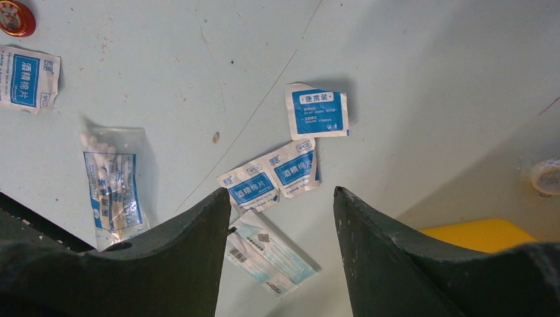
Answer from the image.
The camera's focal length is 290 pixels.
- As seen from the camera, a string stretched from the packet located at <30, 69> to the gripper would run in which direction, left or right?
[A] left
[B] right
- B
- Assuming x increases rightward, does the packet located at <30, 69> have a smaller x-coordinate than the image's centre pixel?
[A] yes
[B] no
- A
